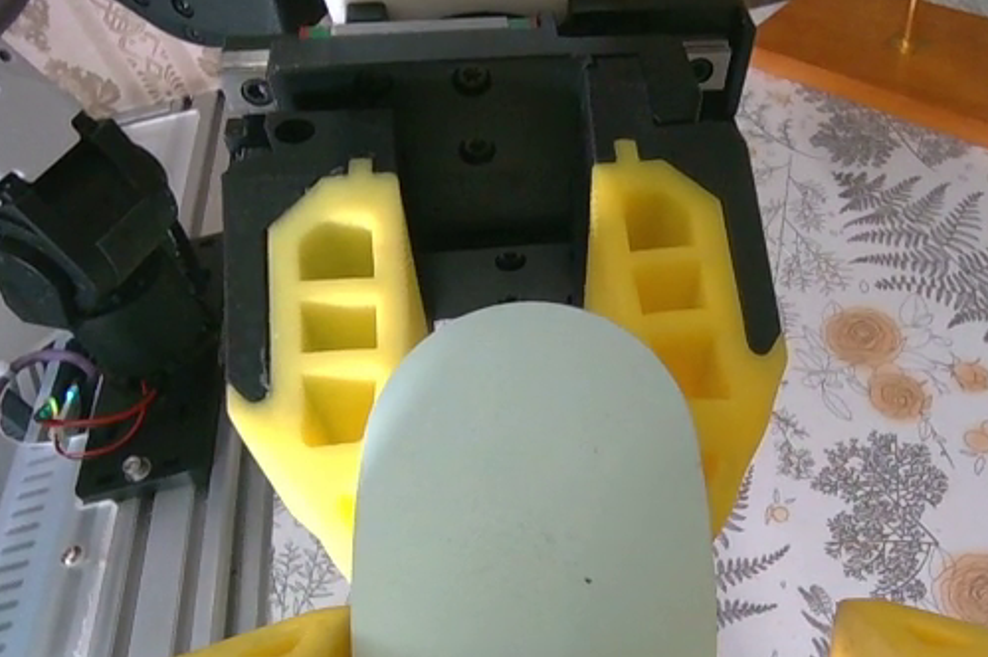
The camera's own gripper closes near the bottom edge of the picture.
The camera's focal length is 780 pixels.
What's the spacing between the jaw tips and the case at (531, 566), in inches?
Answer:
0.8 inches
